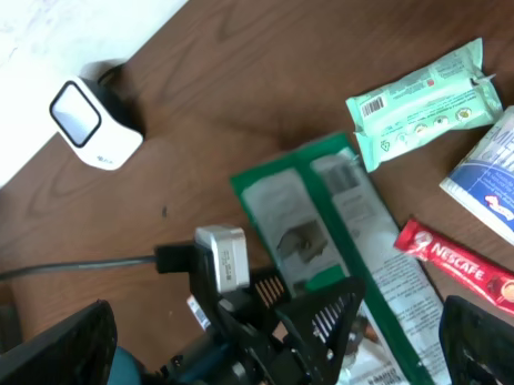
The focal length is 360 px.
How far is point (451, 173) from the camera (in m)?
0.300
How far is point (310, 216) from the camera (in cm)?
38.9
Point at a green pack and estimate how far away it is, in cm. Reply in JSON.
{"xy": [322, 221], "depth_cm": 38.5}
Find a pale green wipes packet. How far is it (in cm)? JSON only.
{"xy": [443, 99], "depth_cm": 32.7}
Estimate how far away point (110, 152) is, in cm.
54.7
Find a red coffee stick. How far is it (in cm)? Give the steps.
Location: (510, 292)
Opposite edges: (481, 295), (498, 266)
Size in pixels = sqrt((498 - 481)^2 + (295 - 266)^2) = 34 px
Real size: about 2.9 cm
Depth = focal length * real size / size in pixels = 360 * 2.9 / 34 = 30.7 cm
